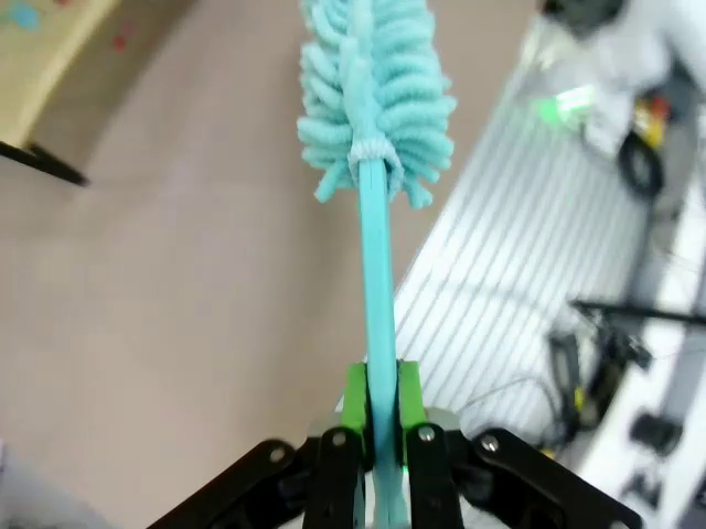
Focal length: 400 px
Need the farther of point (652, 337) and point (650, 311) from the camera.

point (652, 337)

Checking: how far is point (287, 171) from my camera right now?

around 44.7 cm

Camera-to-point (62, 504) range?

around 39.2 cm

